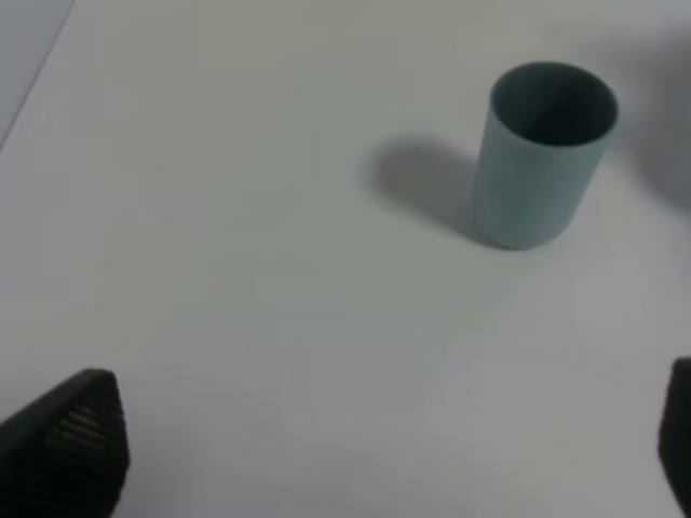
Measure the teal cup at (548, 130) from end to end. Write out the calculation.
Actual size ≈ 11.2 cm
Edges: (526, 247), (562, 64)
Size in pixels = √((562 − 526)² + (247 − 64)²) = 187 px
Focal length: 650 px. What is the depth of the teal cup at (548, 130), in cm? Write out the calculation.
Distance from the camera = focal length × actual size ÷ size in pixels = 650 × 11.2 ÷ 187 = 38.9 cm
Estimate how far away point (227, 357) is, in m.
0.377
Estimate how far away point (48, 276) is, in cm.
41.4
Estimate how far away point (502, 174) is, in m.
0.370
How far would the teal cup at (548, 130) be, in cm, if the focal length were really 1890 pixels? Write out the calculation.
Distance from the camera = focal length × actual size ÷ size in pixels = 1890 × 11.2 ÷ 187 = 113.2 cm
